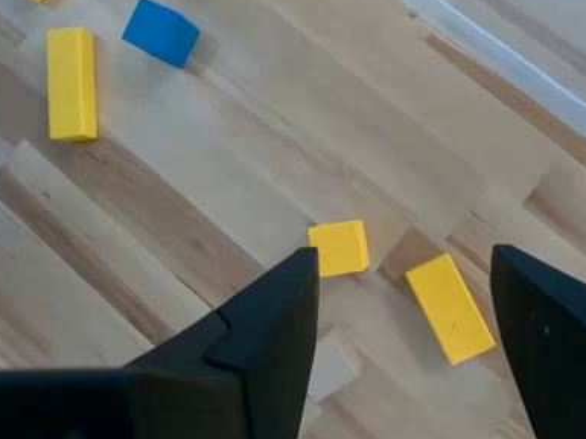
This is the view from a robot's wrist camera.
A horizontal scan of the image sees the yellow block seen at x=437, y=284 before the blue block seen at x=160, y=32. At which edge, left or right, does the scan finish?
Left
With the photo rotated by two full turns, is the blue block seen at x=160, y=32 to the right or left of the yellow block seen at x=437, y=284?
Left
